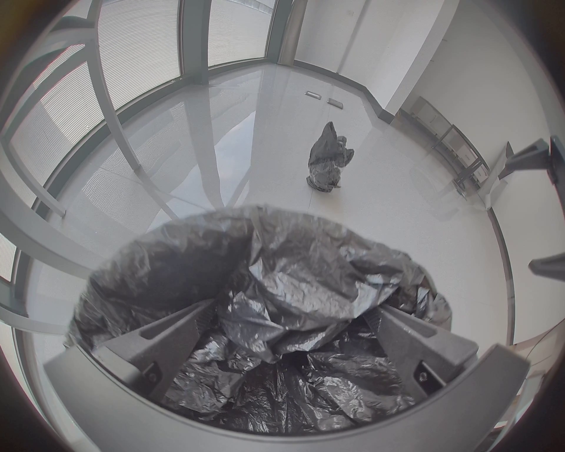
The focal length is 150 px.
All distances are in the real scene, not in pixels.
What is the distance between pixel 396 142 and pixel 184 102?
51.21 inches

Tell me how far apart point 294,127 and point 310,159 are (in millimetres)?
331

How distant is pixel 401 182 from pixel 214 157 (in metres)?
0.77

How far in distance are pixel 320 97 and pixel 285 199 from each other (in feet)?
3.30

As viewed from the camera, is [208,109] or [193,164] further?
[208,109]

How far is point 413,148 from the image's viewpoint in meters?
0.90

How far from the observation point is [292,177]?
424 mm

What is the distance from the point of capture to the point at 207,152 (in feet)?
1.32

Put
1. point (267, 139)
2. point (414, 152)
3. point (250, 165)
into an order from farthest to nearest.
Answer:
point (414, 152) → point (267, 139) → point (250, 165)

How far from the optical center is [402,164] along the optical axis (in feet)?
2.19

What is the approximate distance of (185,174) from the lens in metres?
0.35

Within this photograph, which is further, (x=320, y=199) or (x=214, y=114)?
(x=214, y=114)

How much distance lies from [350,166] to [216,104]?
65.2 centimetres

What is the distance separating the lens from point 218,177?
14.60 inches

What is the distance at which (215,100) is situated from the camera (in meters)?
0.57

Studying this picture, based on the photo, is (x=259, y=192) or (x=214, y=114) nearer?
(x=259, y=192)

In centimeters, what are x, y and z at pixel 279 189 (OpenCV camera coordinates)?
(-0.9, -9.7, 39.3)

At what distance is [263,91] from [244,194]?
81.2 cm

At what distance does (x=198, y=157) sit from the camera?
0.39 meters

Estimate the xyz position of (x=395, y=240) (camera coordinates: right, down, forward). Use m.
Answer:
(0.354, 0.043, 0.410)

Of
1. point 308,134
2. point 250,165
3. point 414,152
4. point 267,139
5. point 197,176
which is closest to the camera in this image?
point 197,176

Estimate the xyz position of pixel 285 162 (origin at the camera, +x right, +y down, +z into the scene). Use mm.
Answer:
(7, -196, 445)

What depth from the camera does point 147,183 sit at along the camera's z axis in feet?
1.04
